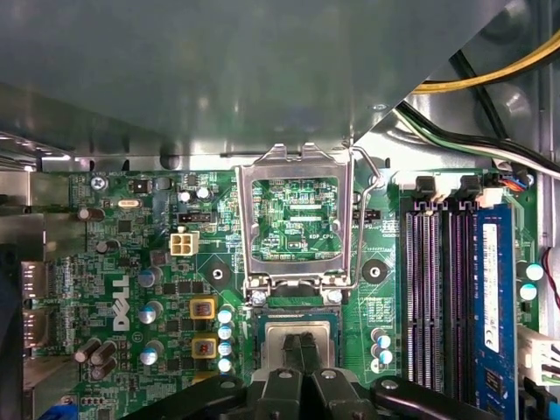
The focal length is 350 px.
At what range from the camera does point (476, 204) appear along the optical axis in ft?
0.503

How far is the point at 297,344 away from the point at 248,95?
10.7 centimetres

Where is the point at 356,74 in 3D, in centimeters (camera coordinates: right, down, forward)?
(1.7, -3.1, 7.7)

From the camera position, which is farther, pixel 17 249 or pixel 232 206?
pixel 232 206

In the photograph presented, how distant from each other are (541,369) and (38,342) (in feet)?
0.729

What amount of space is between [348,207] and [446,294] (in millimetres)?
67

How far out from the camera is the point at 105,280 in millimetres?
165

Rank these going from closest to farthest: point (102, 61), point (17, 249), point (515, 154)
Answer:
point (102, 61) → point (17, 249) → point (515, 154)

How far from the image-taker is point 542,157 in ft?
0.519

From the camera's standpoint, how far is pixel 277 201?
0.546ft

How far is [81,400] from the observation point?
0.163 metres

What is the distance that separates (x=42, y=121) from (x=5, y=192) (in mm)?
47

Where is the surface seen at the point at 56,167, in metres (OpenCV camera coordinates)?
(-0.112, -0.023, 0.172)

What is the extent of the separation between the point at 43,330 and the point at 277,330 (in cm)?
10.9

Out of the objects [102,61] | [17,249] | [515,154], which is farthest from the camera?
[515,154]

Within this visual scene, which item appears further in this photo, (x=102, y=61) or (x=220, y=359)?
(x=220, y=359)

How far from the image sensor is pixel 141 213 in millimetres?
165

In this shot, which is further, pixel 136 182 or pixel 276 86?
pixel 136 182

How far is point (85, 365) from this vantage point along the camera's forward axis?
0.538 ft

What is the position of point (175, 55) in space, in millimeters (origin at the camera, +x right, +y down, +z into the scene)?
(-20, -31, 66)

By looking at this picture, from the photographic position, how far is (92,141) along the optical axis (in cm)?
14.0

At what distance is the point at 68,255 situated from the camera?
150 mm

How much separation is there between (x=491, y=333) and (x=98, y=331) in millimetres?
179
